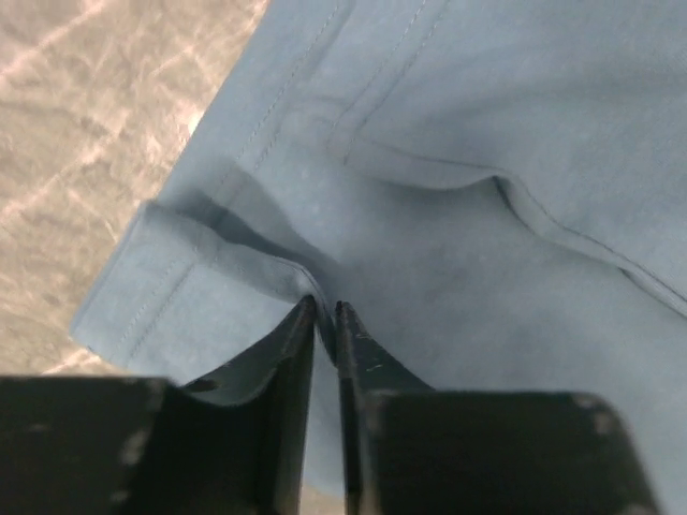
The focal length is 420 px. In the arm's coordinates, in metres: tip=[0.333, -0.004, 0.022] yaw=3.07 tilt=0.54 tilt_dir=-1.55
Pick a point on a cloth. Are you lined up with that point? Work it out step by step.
Cloth: pixel (458, 168)
Spot straight below the gripper: (327, 300)
Gap right in the image ≈ 0.043 m
Gap up in the image ≈ 0.050 m
Image right, in the arm's axes = (cos(yaw), sin(yaw)) = (cos(3.07), sin(3.07)) = (-0.997, 0.072)
Image up, in the arm's axes = (-sin(yaw), cos(yaw)) = (-0.072, -0.997)
Move = gap right × image right + gap up × image up = 0.043 × (-0.997, 0.072) + 0.050 × (-0.072, -0.997) = (-0.046, -0.047) m
New position = tip + move = (0.333, -0.004) + (-0.046, -0.047) = (0.287, -0.051) m
Distance to move = √((-0.046)² + (-0.047)²) = 0.066 m
Lined up (within 0.02 m)? 0.066 ≥ 0.02, so no
